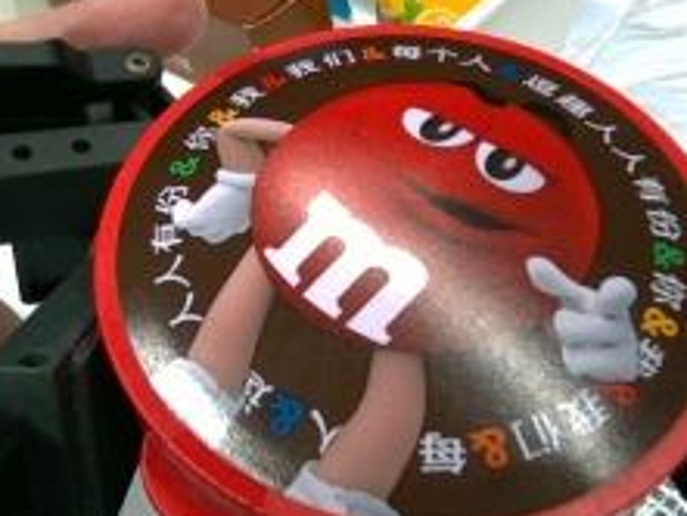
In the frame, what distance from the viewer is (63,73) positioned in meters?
0.124

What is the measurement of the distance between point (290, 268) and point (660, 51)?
0.185 m

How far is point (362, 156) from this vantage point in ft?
0.252

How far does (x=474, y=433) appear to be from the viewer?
6.1cm

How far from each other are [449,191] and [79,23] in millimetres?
104

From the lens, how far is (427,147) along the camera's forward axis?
78 millimetres

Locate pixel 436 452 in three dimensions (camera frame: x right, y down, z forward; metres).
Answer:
(0.008, 0.017, 0.060)

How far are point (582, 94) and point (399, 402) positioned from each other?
0.047 metres

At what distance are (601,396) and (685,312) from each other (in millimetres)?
13

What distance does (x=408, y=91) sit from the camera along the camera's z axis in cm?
8.3

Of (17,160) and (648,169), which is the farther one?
(17,160)

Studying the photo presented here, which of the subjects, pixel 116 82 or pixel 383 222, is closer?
pixel 383 222

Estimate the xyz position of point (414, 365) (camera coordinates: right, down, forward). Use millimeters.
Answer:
(7, 10, 64)

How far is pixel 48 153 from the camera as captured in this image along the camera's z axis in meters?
0.117

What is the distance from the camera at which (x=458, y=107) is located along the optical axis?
8.2 cm

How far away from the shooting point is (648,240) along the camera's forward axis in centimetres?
7.3

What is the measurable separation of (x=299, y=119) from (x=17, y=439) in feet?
0.152

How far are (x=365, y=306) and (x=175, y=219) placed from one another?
0.022 metres

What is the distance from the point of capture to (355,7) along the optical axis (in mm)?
353

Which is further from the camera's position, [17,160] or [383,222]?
[17,160]

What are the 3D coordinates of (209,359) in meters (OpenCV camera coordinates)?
(-0.013, 0.010, 0.064)
